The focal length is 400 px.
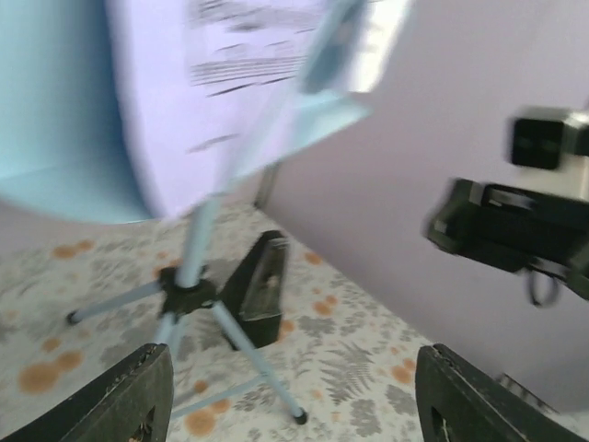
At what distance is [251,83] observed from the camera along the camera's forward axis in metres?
0.155

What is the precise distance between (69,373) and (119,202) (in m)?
0.533

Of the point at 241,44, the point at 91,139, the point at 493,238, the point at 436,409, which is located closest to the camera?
the point at 436,409

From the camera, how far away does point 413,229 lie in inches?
35.14

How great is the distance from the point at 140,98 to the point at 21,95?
0.096 ft

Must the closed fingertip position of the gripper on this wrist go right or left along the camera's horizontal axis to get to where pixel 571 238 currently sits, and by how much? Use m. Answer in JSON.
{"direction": "right", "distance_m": 0.208}

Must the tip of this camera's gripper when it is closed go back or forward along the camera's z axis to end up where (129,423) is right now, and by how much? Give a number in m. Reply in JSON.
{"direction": "back", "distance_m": 0.022}

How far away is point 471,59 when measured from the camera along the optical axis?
757mm

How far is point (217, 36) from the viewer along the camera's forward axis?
13.1 centimetres

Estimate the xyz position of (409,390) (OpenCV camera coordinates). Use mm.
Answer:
(205, 305, 715)

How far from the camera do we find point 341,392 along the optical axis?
66.3 cm

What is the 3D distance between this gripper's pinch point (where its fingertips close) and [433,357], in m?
0.032

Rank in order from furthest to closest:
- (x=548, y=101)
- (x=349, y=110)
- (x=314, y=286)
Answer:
1. (x=314, y=286)
2. (x=548, y=101)
3. (x=349, y=110)

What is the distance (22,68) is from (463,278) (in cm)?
88.1

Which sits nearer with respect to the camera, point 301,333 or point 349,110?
point 349,110

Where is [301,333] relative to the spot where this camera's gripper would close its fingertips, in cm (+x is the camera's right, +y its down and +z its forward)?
(1.2, 17.7, 65.2)

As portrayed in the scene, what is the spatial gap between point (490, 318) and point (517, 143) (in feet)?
2.065

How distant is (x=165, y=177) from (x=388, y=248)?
864 millimetres

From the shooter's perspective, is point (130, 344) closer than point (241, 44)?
No

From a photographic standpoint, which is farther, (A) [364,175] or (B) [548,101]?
(A) [364,175]

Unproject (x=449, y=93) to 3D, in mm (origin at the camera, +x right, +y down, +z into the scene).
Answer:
(308, -253, 793)

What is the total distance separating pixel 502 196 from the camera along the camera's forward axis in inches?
13.11

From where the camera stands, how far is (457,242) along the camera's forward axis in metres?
0.332

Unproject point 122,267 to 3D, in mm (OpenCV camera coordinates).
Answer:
(-320, 87, 735)

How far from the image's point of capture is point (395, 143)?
88.0 centimetres

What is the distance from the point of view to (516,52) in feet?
2.335

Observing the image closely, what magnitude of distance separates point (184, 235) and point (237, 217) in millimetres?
174
